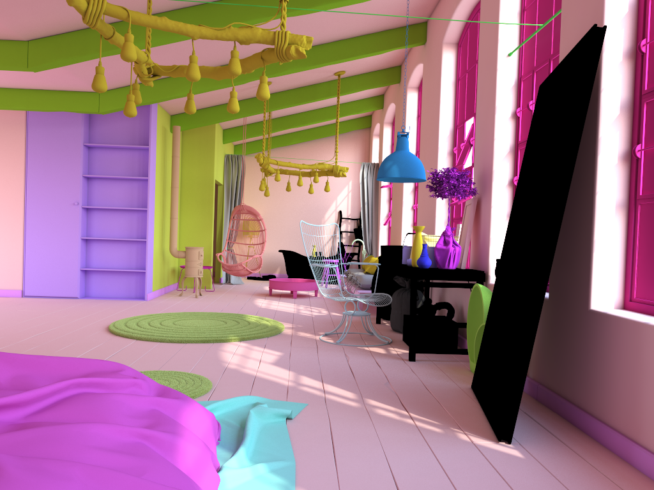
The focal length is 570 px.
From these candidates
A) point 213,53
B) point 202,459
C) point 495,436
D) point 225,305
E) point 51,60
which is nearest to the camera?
point 202,459

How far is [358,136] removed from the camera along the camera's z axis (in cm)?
1414

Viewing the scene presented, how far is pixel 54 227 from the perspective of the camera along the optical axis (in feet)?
27.9

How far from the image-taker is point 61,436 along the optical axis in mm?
1820

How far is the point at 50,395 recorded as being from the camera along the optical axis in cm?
217

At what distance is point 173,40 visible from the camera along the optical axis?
5.84 meters

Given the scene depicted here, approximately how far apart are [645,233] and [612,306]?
45cm

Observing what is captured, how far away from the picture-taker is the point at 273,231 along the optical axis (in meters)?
14.1

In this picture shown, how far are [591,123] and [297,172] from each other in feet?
23.9

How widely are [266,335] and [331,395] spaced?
215 centimetres

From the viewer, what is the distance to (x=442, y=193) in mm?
5149

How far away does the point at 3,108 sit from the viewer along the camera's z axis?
302 inches

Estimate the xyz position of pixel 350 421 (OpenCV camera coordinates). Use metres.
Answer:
(0.14, 0.99, 3.28)

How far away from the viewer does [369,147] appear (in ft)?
46.5

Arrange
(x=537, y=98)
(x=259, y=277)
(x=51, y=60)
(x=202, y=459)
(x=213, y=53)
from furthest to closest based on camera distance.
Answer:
(x=259, y=277)
(x=213, y=53)
(x=51, y=60)
(x=537, y=98)
(x=202, y=459)

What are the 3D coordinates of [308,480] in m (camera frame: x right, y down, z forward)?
(-0.08, 1.00, 2.47)

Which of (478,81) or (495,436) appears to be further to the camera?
(478,81)

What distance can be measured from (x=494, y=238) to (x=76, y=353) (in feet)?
12.3

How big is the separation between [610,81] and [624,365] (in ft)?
5.21

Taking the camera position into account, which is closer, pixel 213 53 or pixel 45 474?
pixel 45 474

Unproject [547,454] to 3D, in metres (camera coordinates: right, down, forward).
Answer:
(1.12, 1.03, 2.87)

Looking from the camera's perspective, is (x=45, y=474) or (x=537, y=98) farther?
(x=537, y=98)

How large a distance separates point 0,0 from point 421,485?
200 inches
